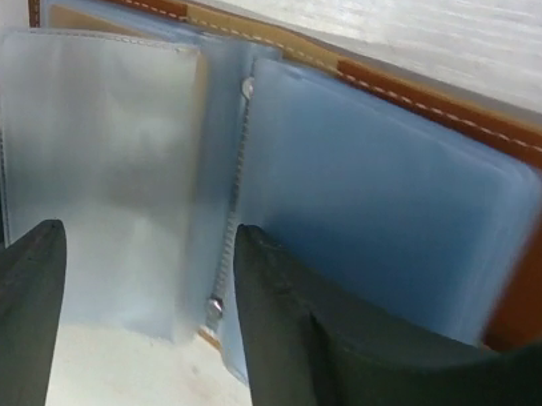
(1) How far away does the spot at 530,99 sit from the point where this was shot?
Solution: 117 mm.
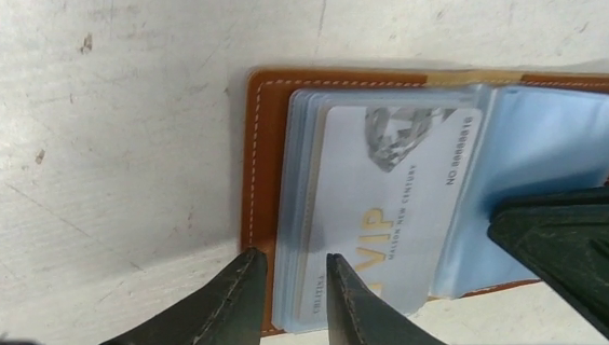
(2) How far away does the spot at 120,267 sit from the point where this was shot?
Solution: 152 mm.
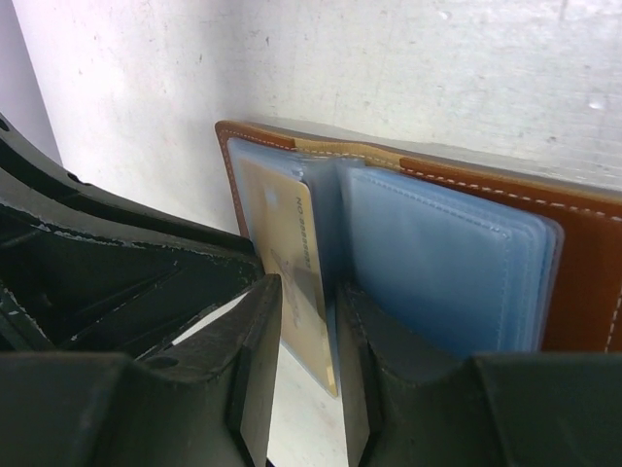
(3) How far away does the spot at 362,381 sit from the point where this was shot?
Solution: 76 mm.
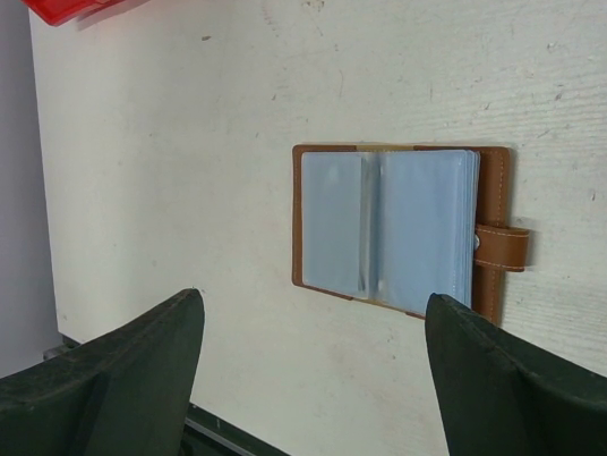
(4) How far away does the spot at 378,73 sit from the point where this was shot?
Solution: 310 mm.
